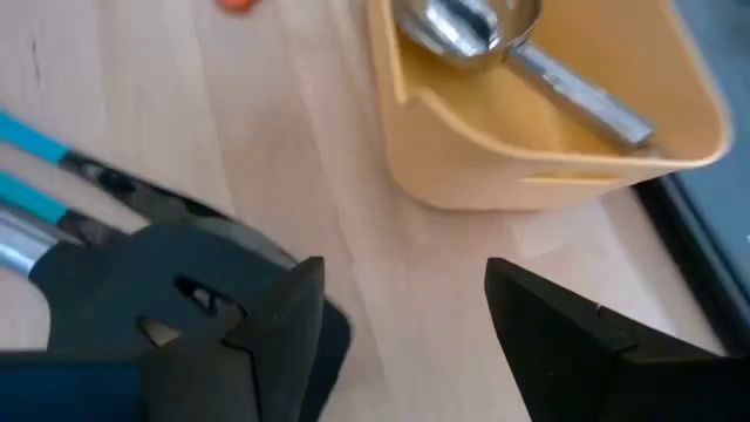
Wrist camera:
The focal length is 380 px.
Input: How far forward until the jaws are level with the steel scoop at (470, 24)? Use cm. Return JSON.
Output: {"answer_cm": 13.5}
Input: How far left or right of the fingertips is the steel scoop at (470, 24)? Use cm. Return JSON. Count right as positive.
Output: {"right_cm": 4.2}
